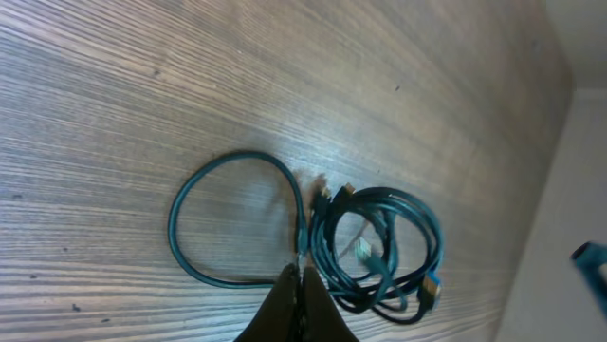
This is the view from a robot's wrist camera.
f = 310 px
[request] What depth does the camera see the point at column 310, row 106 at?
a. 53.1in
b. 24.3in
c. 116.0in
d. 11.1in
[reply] d.
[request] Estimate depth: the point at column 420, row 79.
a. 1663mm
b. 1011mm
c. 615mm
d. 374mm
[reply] d.
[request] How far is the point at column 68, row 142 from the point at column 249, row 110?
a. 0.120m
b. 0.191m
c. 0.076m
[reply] a.
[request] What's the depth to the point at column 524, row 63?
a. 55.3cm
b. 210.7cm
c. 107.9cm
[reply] a.
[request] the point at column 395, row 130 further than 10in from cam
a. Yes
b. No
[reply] a.
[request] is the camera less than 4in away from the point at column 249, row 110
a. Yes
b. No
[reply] b.
